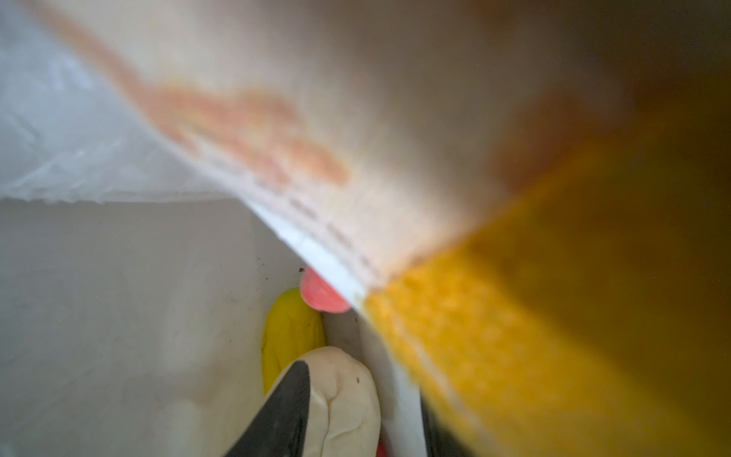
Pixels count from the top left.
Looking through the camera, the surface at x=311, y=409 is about 13cm away.
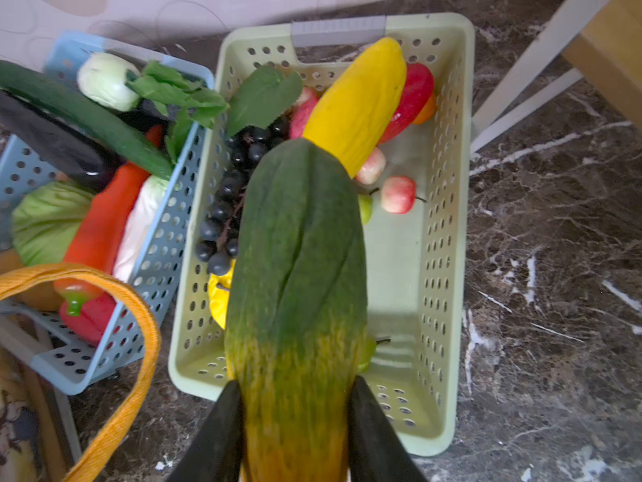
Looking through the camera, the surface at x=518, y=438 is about 25cm away.
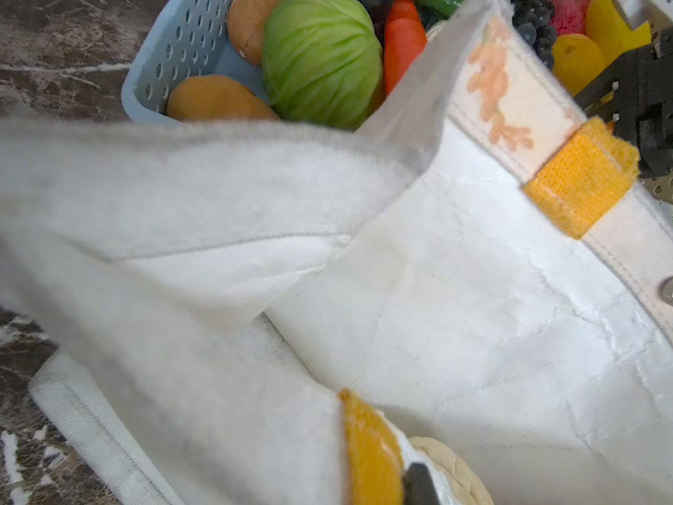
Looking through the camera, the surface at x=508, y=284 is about 19cm away.
